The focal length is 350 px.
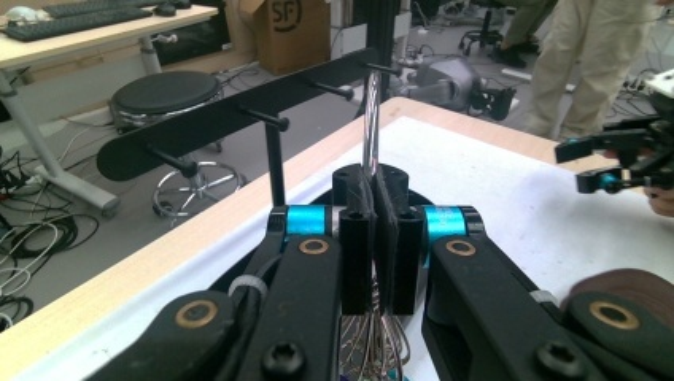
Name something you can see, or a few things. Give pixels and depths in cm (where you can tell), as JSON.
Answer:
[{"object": "black hook rack", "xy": [239, 119], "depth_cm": 23.0}, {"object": "key ring", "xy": [371, 126]}]

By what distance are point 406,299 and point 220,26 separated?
110.60 inches

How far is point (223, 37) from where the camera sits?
2519 millimetres

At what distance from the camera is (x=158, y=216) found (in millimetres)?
1337

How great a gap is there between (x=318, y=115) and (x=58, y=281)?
1.434m

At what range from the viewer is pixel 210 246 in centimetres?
38.5

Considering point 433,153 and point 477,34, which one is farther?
point 477,34

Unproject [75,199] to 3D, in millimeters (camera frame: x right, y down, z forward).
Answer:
(-1081, 36, 1413)

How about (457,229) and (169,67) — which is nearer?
(457,229)

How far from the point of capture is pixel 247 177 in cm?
154.8

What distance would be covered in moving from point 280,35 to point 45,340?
2426mm

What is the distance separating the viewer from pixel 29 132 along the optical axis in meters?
1.313

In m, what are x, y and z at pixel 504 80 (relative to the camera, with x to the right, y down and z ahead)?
(1.184, -0.783, 2.428)

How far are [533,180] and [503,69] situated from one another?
2527 millimetres

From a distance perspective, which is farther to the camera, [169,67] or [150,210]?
[169,67]

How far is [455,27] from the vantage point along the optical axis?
348.8 cm

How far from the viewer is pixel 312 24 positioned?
2.472 metres

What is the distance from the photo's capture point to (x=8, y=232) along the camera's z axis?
1.227m
